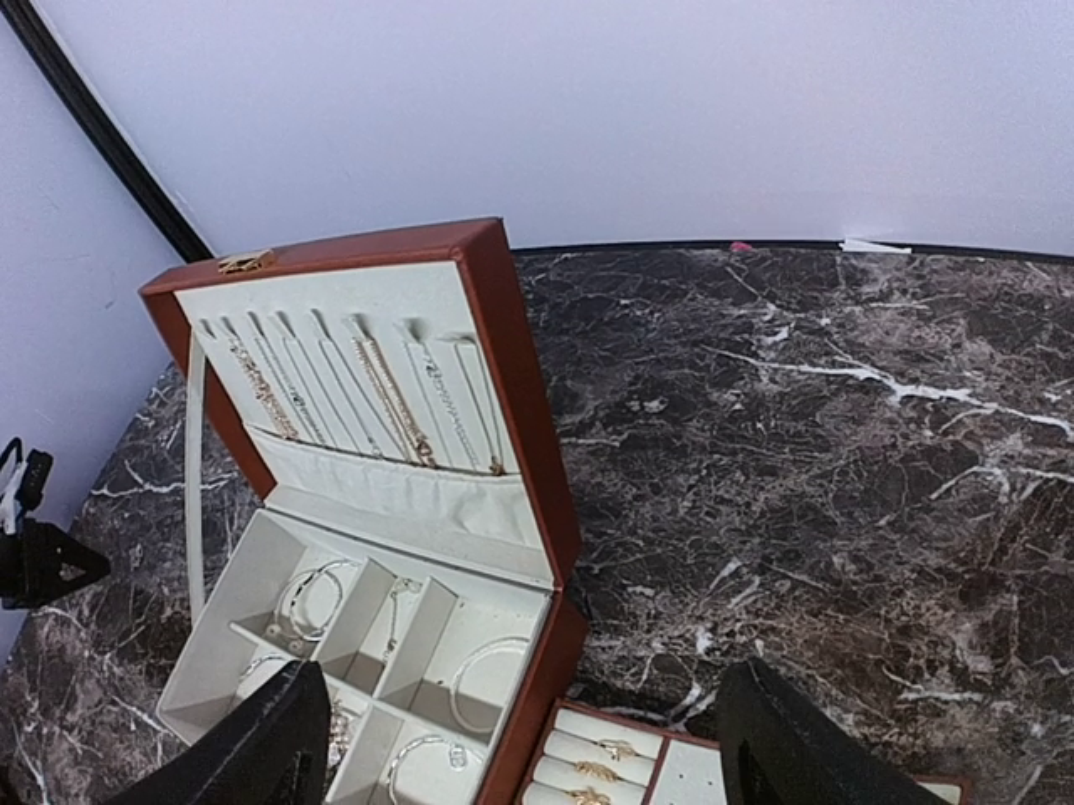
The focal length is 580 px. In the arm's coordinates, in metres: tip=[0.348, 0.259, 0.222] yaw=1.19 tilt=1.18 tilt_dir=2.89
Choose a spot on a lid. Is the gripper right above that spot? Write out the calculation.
Lid: at (378, 403)
Spot straight below the gripper: (650, 763)
Gap right in the image ≈ -0.095 m
Gap up in the image ≈ 0.151 m
Image right, in the arm's axes = (cos(yaw), sin(yaw)) = (cos(1.19), sin(1.19)) = (0.372, 0.928)
Image up, in the arm's axes = (-sin(yaw), cos(yaw)) = (-0.928, 0.372)
Move = gap right × image right + gap up × image up = -0.095 × (0.372, 0.928) + 0.151 × (-0.928, 0.372) = (-0.175, -0.032) m
Goal = tip + move = (0.348, 0.259) + (-0.175, -0.032) = (0.173, 0.227) m
Length of the move = √((-0.175)² + (-0.032)²) = 0.178 m
Lined up (within 0.02 m)? 0.178 ≥ 0.02, so no
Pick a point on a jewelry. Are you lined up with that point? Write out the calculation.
Jewelry: at (509, 644)
Spot straight below the gripper: (650, 763)
Gap right in the image ≈ -0.077 m
Gap up in the image ≈ 0.076 m
Image right, in the arm's axes = (cos(yaw), sin(yaw)) = (cos(1.19), sin(1.19)) = (0.372, 0.928)
Image up, in the arm's axes = (-sin(yaw), cos(yaw)) = (-0.928, 0.372)
Move = gap right × image right + gap up × image up = -0.077 × (0.372, 0.928) + 0.076 × (-0.928, 0.372) = (-0.099, -0.043) m
Goal = tip + move = (0.348, 0.259) + (-0.099, -0.043) = (0.249, 0.216) m
Length of the move = √((-0.099)² + (-0.043)²) = 0.108 m
Lined up (within 0.02 m)? 0.108 ≥ 0.02, so no
